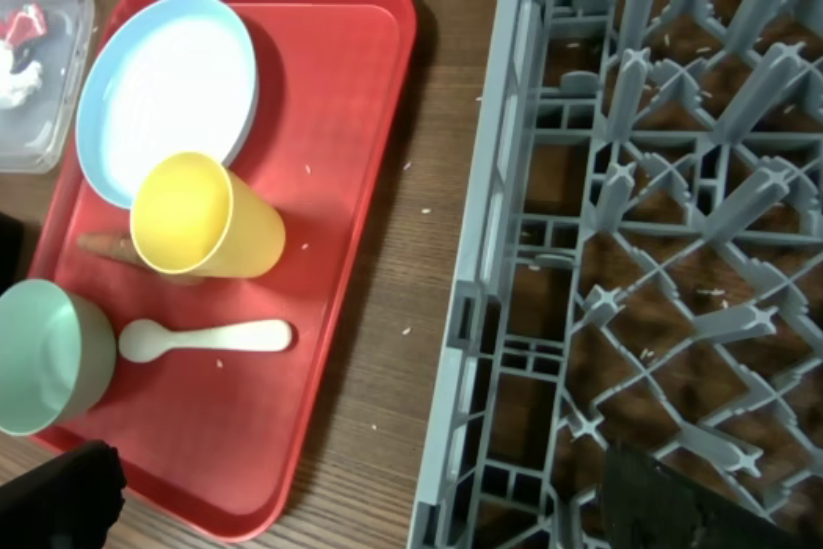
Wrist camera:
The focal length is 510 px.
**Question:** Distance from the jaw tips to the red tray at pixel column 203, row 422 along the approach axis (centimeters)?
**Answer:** Estimated 22.4 centimeters.

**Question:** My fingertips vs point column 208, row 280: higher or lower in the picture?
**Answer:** The fingertips are lower in the picture.

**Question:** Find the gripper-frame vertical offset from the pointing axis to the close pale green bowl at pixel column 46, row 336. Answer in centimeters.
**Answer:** Go 15.1 centimeters down.

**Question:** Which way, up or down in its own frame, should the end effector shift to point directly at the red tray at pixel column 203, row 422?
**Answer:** Shift down.

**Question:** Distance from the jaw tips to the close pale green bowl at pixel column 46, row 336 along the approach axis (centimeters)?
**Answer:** Estimated 30.0 centimeters.

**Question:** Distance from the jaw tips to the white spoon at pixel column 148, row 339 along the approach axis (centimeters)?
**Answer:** Estimated 26.3 centimeters.

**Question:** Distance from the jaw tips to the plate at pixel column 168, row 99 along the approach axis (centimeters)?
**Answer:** Estimated 38.1 centimeters.

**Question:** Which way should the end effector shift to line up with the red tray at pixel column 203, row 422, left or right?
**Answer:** left

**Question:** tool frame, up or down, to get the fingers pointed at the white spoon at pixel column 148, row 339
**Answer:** You'd move down.

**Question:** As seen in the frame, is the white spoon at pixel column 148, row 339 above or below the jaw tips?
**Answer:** In the frame, the white spoon at pixel column 148, row 339 is above the jaw tips.

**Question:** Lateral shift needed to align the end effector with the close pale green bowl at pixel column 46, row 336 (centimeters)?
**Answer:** About 26.8 centimeters left, I think.

